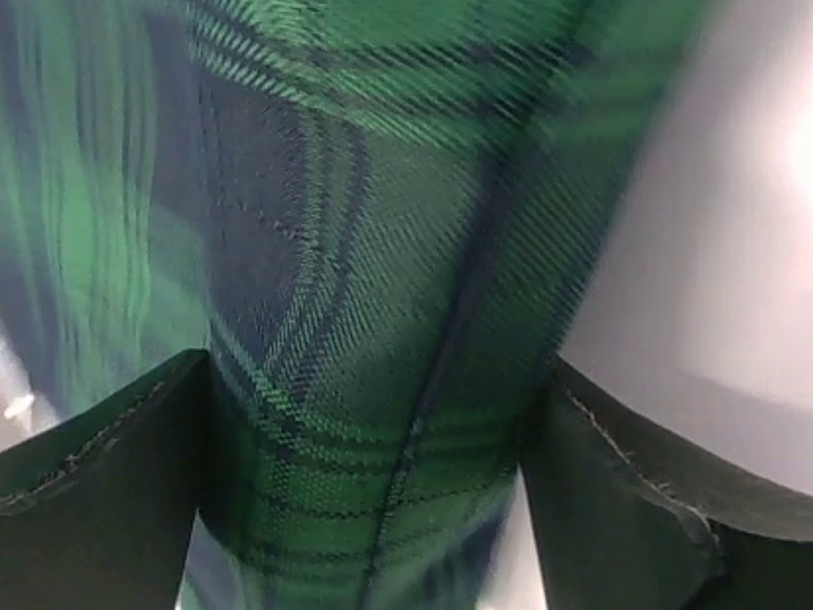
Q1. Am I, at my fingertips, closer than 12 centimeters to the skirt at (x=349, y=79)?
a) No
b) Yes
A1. b)

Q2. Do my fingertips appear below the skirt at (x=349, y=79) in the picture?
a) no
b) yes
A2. b)

